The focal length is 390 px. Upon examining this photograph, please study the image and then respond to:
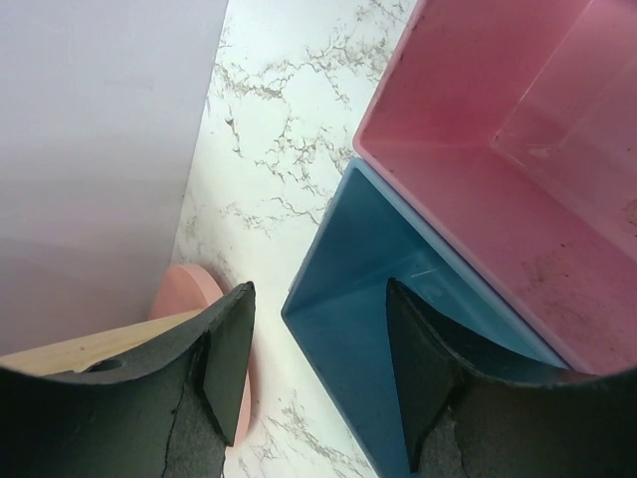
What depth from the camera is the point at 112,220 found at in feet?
1.250

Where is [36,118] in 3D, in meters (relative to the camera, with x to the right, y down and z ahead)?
(-0.210, -0.089, 0.281)

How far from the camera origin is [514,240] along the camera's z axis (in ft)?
0.356

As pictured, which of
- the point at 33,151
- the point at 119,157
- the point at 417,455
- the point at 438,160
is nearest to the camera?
the point at 417,455

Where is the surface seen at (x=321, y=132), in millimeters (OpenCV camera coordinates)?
(-1, -63, 228)

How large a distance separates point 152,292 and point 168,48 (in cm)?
30.5

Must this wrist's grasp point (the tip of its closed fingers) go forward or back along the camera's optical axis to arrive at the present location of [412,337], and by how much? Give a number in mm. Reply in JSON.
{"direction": "back", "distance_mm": 44}

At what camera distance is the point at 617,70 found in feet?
0.387

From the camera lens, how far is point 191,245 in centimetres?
40.7

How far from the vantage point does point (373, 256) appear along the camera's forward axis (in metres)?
0.165

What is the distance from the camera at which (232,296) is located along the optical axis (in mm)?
126

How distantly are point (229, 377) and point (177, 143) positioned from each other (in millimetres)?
301

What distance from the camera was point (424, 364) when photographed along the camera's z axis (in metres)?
0.093

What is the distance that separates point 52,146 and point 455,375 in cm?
34.4

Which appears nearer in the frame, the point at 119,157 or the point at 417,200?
the point at 417,200

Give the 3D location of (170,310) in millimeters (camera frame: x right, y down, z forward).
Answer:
(-155, 70, 393)

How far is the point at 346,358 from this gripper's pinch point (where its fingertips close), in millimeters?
31

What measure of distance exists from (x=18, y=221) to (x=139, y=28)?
19.6 cm

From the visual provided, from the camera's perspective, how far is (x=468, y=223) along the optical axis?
0.350ft

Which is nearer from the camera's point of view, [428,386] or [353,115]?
[428,386]

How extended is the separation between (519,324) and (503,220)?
0.035m

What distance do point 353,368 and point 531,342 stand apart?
0.079 meters

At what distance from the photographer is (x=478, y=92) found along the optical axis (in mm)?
127

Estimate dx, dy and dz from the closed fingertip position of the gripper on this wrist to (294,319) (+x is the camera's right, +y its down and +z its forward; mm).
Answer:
(-11, 14, 14)

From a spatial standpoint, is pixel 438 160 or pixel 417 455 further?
pixel 438 160

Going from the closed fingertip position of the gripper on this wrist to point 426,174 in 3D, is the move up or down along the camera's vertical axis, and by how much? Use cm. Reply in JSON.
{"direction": "up", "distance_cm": 3.9}

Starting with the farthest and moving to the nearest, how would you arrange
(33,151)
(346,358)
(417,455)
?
(33,151), (346,358), (417,455)
